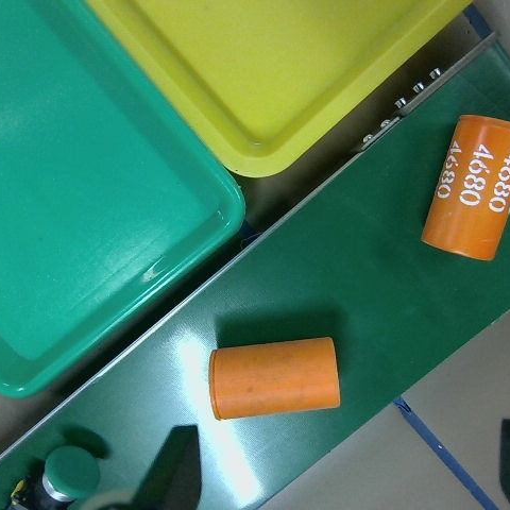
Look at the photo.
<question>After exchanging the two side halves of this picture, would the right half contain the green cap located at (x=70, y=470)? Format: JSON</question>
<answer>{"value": "yes"}</answer>
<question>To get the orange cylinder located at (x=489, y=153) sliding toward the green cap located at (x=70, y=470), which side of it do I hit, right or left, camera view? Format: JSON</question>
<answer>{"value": "right"}</answer>
